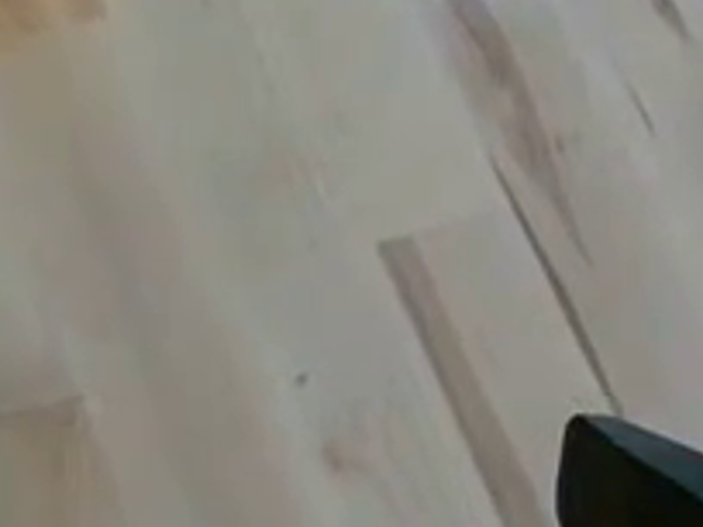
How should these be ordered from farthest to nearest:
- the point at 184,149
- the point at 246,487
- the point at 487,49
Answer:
the point at 487,49
the point at 184,149
the point at 246,487

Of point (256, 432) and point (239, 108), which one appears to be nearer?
point (256, 432)

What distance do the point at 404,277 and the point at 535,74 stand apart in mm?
80

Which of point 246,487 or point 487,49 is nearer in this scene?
point 246,487

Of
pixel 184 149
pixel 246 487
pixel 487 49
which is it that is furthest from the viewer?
pixel 487 49

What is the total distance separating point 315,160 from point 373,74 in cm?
3.4

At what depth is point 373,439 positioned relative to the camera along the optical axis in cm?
27.7

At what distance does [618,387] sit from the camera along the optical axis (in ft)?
1.013

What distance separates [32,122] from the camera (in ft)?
0.890

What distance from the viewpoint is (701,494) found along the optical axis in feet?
0.299

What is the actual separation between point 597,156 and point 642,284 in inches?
1.52

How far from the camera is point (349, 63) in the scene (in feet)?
1.029

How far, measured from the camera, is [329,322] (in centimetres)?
28.3

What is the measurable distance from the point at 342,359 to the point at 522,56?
0.112 m

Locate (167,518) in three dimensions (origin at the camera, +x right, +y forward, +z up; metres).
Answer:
(-0.042, 0.250, -0.057)

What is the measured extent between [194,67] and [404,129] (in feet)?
0.195

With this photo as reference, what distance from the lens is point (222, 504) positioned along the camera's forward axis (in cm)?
25.6

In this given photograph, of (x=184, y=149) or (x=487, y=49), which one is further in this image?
(x=487, y=49)

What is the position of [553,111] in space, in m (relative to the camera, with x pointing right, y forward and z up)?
(0.055, 0.334, 0.043)

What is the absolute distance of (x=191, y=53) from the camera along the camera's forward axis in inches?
11.63

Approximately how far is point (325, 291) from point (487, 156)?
0.215 feet

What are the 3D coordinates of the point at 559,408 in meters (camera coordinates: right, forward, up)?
(0.052, 0.300, -0.037)

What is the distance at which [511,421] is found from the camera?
0.293 metres
